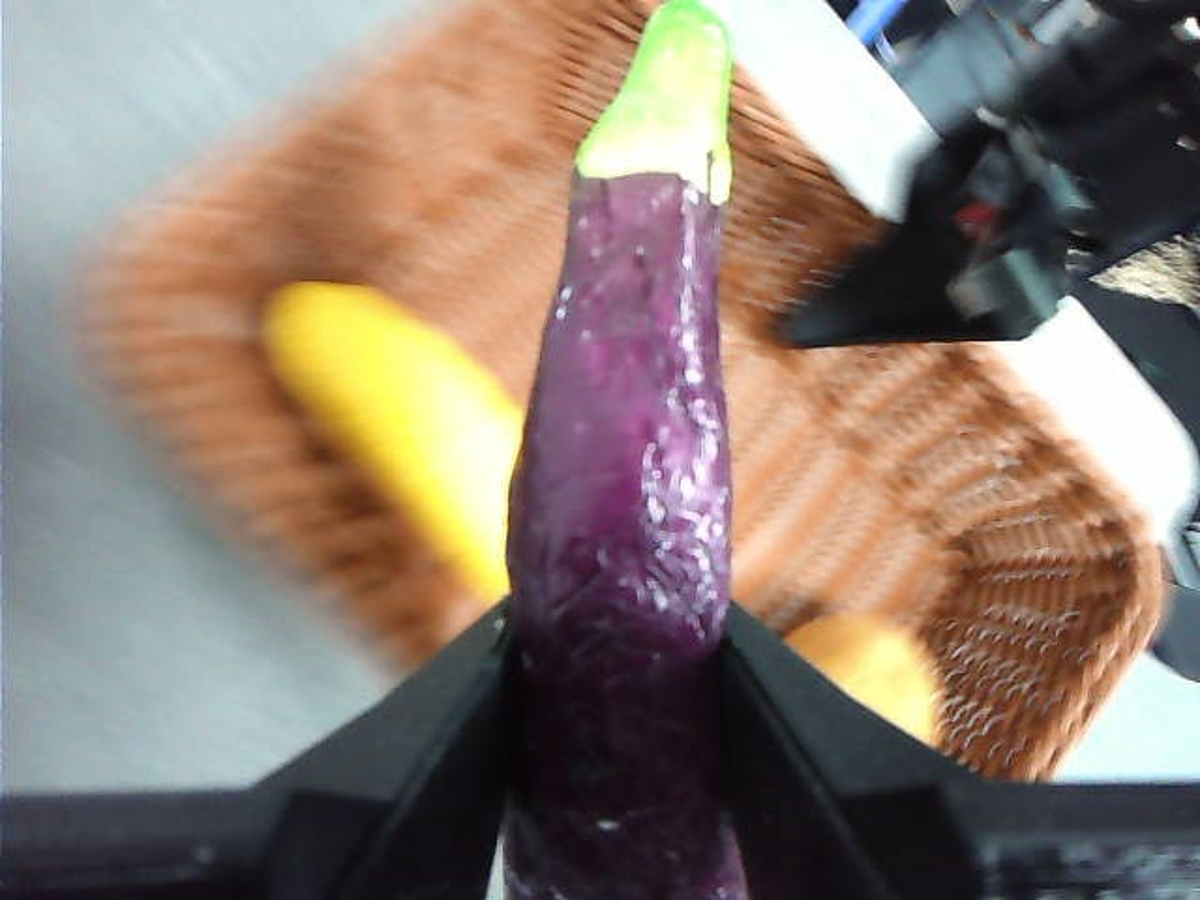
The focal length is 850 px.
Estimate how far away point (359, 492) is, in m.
0.300
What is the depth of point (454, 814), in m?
0.079
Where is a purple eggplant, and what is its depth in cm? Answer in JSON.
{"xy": [629, 509], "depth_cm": 9.4}
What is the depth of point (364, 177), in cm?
30.9
